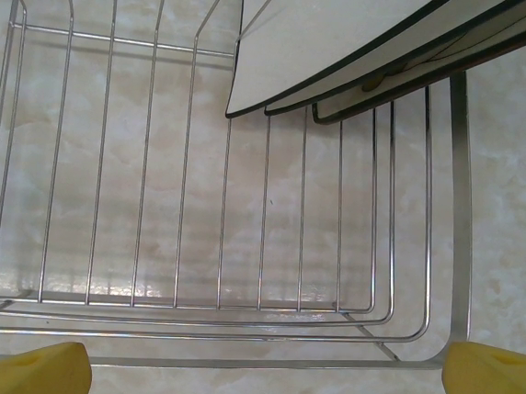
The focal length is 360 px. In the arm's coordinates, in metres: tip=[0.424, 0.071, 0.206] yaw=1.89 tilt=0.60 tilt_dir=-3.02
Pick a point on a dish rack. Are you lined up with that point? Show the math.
Dish rack: at (458, 211)
Where the gripper would land, going straight down: (231, 303)
Gap right in the image ≈ 0.125 m
Gap up in the image ≈ 0.058 m
Image right, in the arm's axes = (cos(yaw), sin(yaw)) = (cos(1.89), sin(1.89)) = (-0.314, 0.949)
Image up, in the arm's axes = (-sin(yaw), cos(yaw)) = (-0.949, -0.314)
Move = gap right × image right + gap up × image up = 0.125 × (-0.314, 0.949) + 0.058 × (-0.949, -0.314) = (-0.094, 0.100) m
New position = tip + move = (0.424, 0.071) + (-0.094, 0.100) = (0.330, 0.171) m
Length of the move = √((-0.094)² + 0.100²) = 0.137 m
Lined up (within 0.02 m)? 0.137 ≥ 0.02, so no
